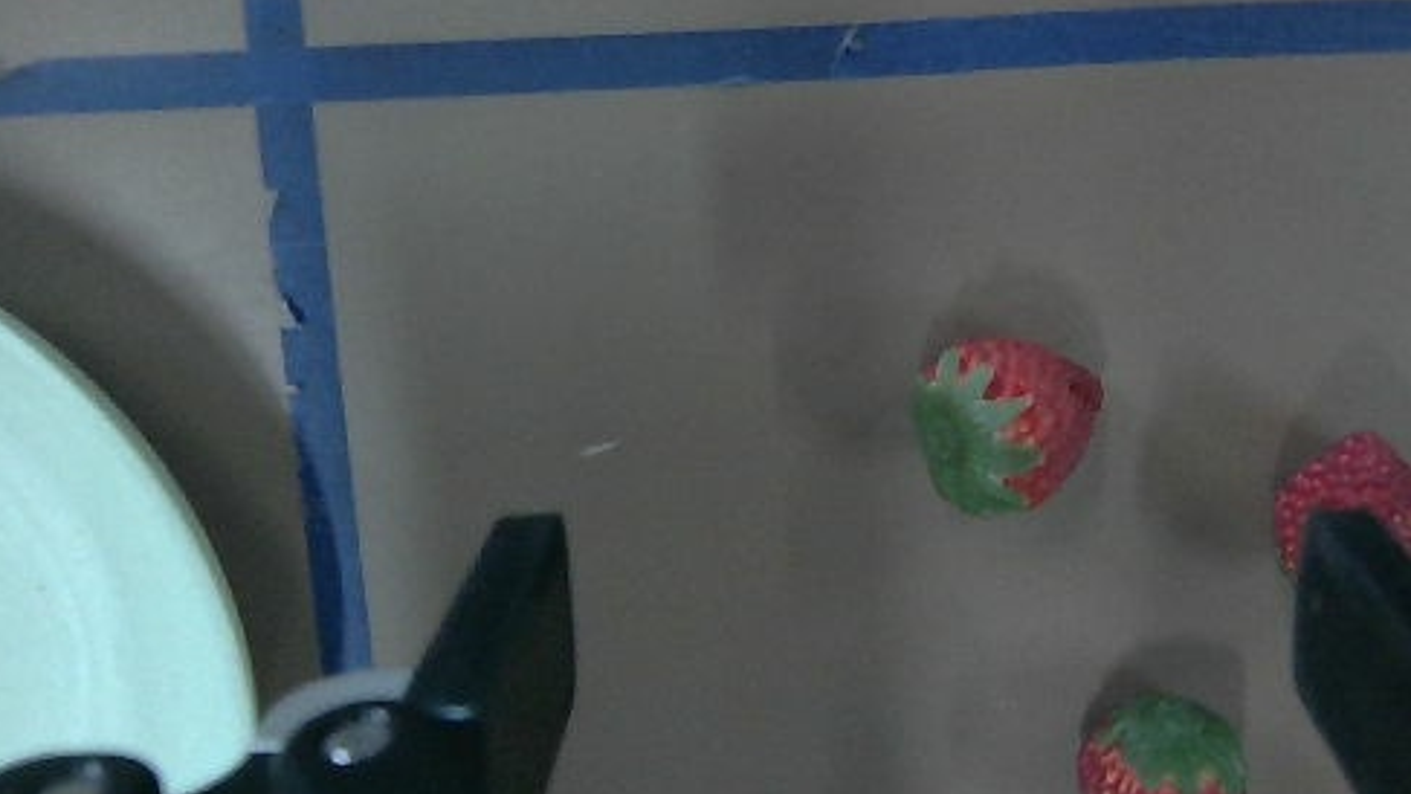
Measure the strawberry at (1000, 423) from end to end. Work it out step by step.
Physical size ≈ 3.1 cm
Opposite edges: (970, 513), (1027, 343)
Size in pixels = sqrt((1027 - 970)^2 + (513 - 343)^2) = 179 px
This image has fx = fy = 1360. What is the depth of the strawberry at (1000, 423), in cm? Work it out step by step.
Depth = focal length * physical size / size in pixels = 1360 * 3.1 / 179 = 23.6 cm
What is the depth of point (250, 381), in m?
0.246
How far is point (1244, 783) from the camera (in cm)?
25.7
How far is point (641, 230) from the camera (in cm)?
24.5
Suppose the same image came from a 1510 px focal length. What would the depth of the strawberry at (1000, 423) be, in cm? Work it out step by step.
Depth = focal length * physical size / size in pixels = 1510 * 3.1 / 179 = 26.2 cm
